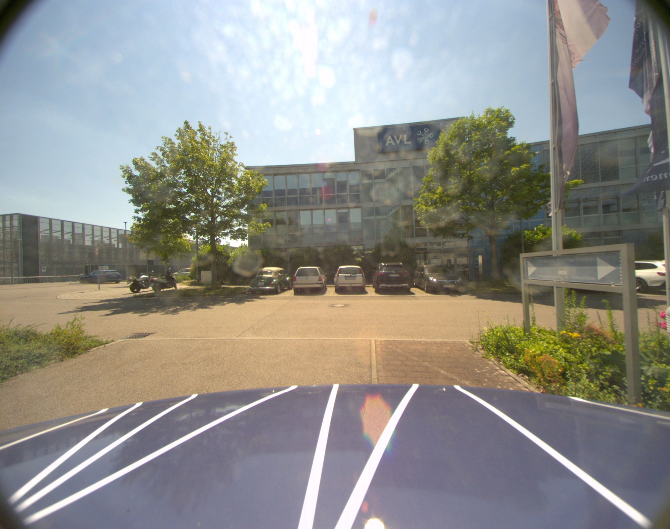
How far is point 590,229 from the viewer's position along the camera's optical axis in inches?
751

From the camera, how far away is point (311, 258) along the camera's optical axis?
1914cm

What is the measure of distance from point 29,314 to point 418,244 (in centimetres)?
2459

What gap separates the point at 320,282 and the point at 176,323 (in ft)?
21.8

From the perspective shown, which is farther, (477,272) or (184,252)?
(184,252)

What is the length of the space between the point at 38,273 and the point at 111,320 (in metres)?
40.2

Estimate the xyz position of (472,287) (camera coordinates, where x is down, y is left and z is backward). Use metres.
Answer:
(1.22, -8.11, -14.01)

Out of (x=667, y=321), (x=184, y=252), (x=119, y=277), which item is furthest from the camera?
(x=119, y=277)

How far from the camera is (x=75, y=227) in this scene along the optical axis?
35489 millimetres

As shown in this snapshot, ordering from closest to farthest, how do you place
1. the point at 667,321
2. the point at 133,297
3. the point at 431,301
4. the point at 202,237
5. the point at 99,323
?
the point at 667,321, the point at 99,323, the point at 431,301, the point at 133,297, the point at 202,237

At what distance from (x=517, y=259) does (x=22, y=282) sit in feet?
180

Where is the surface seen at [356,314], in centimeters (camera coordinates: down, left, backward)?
(165, -71, -814)

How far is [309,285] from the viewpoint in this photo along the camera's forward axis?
1230 centimetres

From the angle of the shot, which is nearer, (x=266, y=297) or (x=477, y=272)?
(x=266, y=297)

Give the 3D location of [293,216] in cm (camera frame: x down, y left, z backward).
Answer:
(-511, 433, -2395)

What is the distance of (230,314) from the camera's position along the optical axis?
8.32 metres

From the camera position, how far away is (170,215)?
11290 mm

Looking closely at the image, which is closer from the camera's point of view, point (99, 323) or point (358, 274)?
point (99, 323)

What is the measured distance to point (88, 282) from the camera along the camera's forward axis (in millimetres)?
24845

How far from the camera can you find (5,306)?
35.0 ft

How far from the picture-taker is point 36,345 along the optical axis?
4237 millimetres

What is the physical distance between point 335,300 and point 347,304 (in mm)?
1292

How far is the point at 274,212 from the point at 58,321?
16785 millimetres
